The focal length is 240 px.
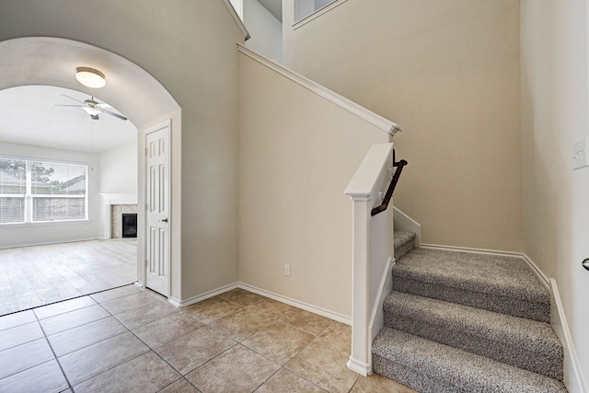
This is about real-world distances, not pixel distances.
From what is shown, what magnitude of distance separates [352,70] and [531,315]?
332cm

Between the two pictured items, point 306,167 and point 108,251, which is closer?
point 306,167

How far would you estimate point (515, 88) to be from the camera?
2.41 meters

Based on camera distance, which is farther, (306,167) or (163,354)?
(306,167)

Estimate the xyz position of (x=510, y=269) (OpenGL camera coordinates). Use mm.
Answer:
(1802, -607, -2037)

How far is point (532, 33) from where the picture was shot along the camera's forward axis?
6.55ft

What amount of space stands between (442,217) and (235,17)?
144 inches

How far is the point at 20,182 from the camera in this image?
258 inches

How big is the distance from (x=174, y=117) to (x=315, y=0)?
3.55 meters

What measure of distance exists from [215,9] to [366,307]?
3.65m

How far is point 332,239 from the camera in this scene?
2418mm

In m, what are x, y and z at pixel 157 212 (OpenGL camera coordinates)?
(-1.71, -0.20, -3.06)

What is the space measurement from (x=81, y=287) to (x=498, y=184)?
520cm

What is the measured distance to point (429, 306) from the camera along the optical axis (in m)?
1.77

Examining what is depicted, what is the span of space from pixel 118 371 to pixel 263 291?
61.3 inches

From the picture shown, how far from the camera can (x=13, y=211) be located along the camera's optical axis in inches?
252

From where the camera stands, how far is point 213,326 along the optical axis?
2289 millimetres

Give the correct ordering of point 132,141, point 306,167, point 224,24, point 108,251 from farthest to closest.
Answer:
point 132,141
point 108,251
point 224,24
point 306,167

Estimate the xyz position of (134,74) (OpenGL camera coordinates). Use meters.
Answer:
(-1.63, 1.25, -2.49)

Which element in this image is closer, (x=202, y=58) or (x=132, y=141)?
(x=202, y=58)

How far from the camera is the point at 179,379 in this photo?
1.62 m

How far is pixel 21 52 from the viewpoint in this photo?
1960 millimetres

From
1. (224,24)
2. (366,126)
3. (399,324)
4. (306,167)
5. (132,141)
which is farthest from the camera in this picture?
(132,141)
